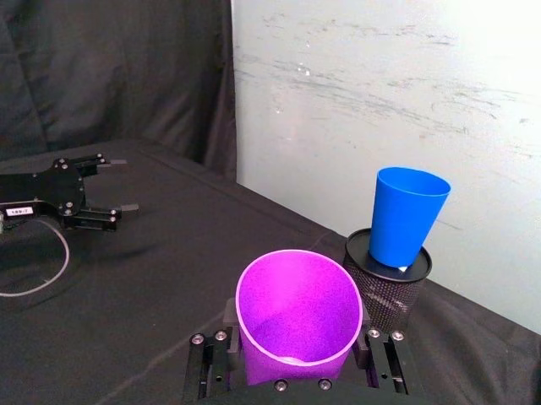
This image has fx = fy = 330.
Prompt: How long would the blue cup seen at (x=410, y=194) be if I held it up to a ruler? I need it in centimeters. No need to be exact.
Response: 9 centimeters

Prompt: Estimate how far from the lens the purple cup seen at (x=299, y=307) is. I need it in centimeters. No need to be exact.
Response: 17 centimeters

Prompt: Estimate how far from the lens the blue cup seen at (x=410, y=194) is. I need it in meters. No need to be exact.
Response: 0.27 meters

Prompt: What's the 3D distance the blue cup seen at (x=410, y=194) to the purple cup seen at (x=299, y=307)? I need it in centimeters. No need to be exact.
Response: 15 centimeters

